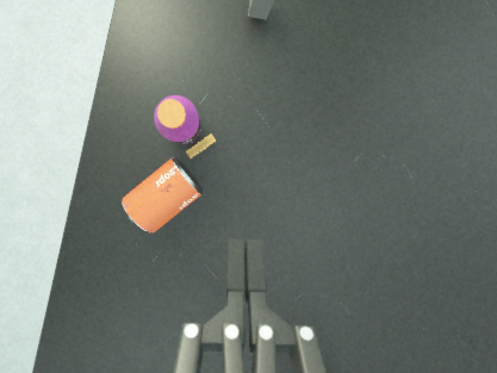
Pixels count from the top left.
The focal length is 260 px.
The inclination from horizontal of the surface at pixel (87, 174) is 0°.
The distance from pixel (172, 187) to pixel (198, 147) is 9 cm.
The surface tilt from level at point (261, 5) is 90°.
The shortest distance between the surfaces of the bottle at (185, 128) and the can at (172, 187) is 2 cm.
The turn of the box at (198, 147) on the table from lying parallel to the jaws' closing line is 35°.
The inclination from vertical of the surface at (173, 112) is 90°.
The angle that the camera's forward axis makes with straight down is 12°.
